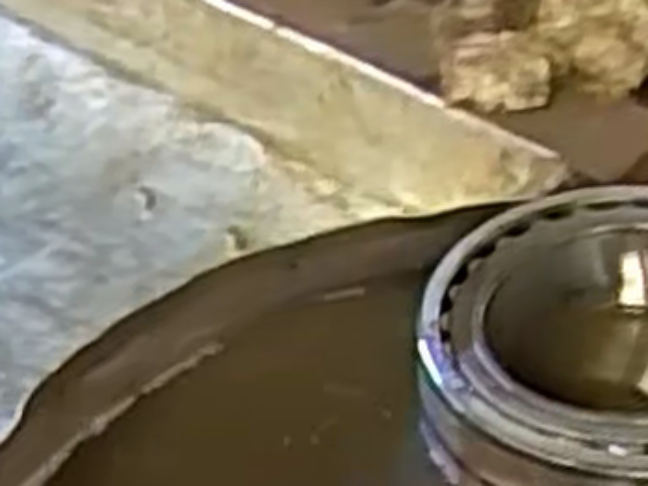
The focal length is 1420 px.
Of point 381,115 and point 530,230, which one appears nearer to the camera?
point 530,230

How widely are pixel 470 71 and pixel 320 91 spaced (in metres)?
0.17

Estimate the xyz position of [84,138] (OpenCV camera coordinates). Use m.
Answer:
(-0.175, -0.077, 1.029)

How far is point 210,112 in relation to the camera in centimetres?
103.6

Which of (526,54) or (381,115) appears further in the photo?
(526,54)

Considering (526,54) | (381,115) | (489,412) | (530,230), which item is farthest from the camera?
(526,54)

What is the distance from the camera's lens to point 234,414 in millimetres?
594

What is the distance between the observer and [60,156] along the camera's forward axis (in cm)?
101.7

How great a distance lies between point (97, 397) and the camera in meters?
0.57

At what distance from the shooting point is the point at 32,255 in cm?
95.3

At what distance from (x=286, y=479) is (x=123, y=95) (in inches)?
21.86

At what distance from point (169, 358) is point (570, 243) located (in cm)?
17.6

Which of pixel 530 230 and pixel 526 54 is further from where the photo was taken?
pixel 526 54

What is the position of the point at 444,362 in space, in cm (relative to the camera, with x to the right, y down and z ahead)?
(4.7, 4.7, 56.1)

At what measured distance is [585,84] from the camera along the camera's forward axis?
107.3 cm

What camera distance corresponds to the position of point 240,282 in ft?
1.97

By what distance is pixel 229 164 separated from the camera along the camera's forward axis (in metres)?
1.01

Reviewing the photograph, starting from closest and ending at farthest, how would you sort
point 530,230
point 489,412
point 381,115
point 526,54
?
point 489,412
point 530,230
point 381,115
point 526,54

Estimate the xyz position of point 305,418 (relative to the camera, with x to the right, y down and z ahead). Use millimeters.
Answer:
(-8, 74, 596)

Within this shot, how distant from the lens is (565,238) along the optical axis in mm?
614

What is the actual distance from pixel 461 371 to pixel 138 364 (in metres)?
0.13

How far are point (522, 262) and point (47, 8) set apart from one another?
601 millimetres

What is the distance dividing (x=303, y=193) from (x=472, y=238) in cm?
37.2
